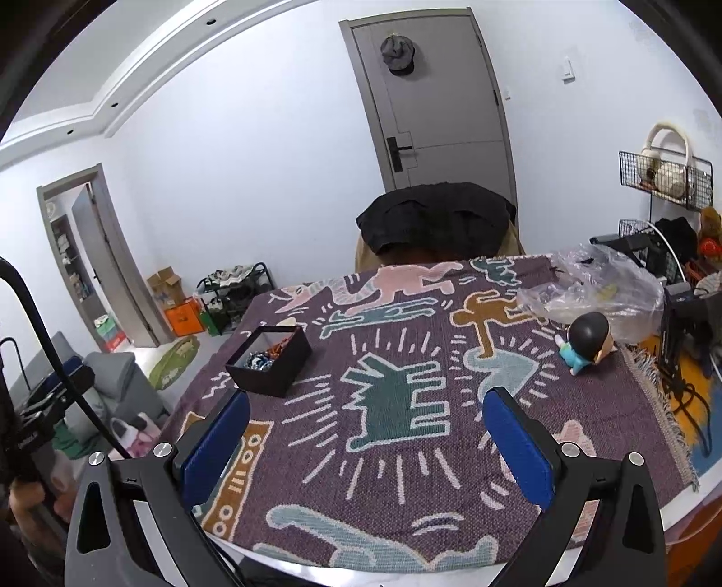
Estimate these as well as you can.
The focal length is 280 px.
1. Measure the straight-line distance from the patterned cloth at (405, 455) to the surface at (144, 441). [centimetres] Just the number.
155.0
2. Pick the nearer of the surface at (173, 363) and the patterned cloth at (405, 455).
patterned cloth at (405, 455)
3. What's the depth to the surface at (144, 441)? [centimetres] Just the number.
102.4
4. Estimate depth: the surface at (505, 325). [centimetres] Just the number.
42.7
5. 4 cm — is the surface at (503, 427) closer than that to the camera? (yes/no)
No
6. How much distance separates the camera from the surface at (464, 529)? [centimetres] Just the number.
19.1
